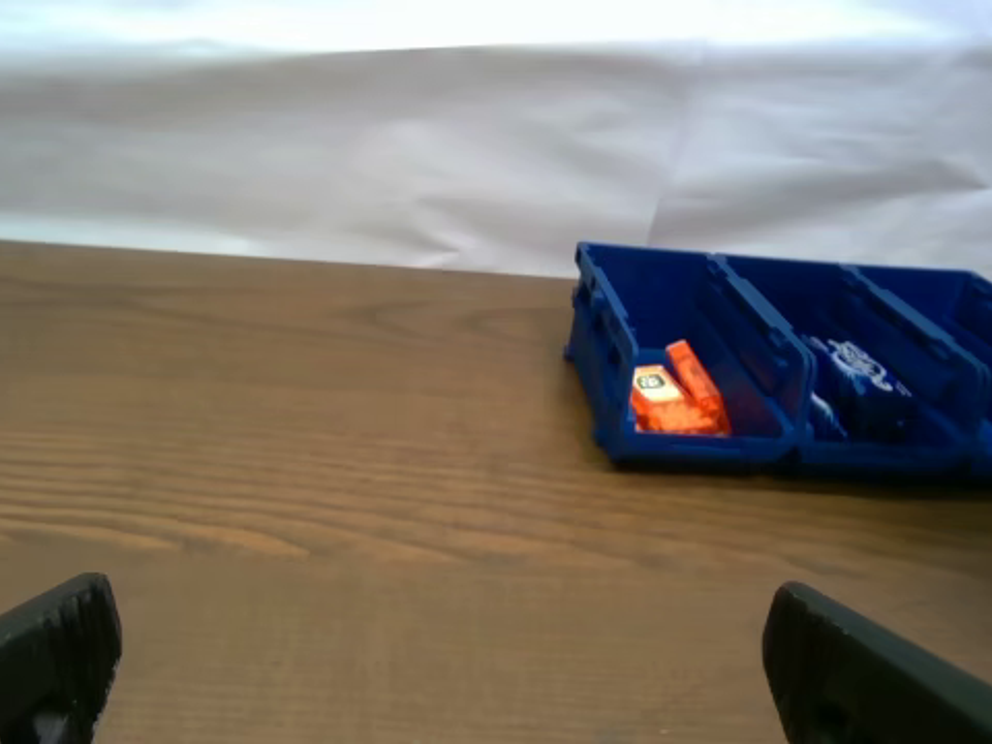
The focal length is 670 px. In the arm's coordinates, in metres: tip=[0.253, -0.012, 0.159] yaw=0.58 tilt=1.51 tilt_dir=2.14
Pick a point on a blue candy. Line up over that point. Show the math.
Blue candy: pixel (854, 373)
Spot straight below the gripper: below the picture
Error right in the picture ≈ 0.257 m
Error up in the picture ≈ 0.308 m
Picture right, in the arm's axes = (cos(yaw), sin(yaw)) = (cos(0.58), sin(0.58)) = (0.836, 0.548)
Picture up, in the arm's axes = (-sin(yaw), cos(yaw)) = (-0.548, 0.836)
Move = error right * picture right + error up * picture up = 0.257 * (0.836, 0.548) + 0.308 * (-0.548, 0.836) = (0.046, 0.398) m
Goal = tip + move = (0.253, -0.012) + (0.046, 0.398) = (0.299, 0.386) m
Distance to move = sqrt(0.046^2 + 0.398^2) = 0.401 m
Lined up before the move (within 0.02 m)? 0.401 >= 0.02, so no
